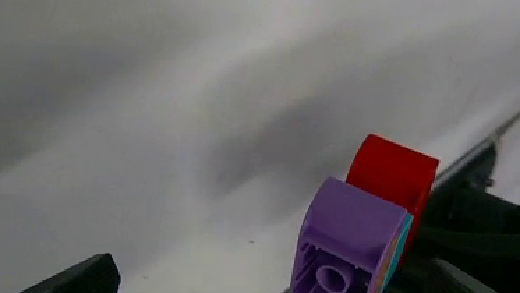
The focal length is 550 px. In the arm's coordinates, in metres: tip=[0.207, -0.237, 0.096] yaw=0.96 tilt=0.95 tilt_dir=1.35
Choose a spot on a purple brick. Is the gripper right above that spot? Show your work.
Purple brick: at (354, 230)
Where the gripper would land: (78, 166)
Error right in the image ≈ 0.048 m
Error up in the image ≈ -0.016 m
Image right, in the arm's axes = (cos(yaw), sin(yaw)) = (cos(0.96), sin(0.96)) = (0.574, 0.819)
Image up, in the arm's axes = (-sin(yaw), cos(yaw)) = (-0.819, 0.574)
Move = error right * image right + error up * image up = 0.048 * (0.574, 0.819) + (-0.016) * (-0.819, 0.574) = (0.041, 0.030) m
New position = tip + move = (0.207, -0.237) + (0.041, 0.030) = (0.248, -0.207) m
Distance to move = sqrt(0.041^2 + 0.030^2) = 0.051 m
Lined up (within 0.02 m)? 0.051 >= 0.02, so no
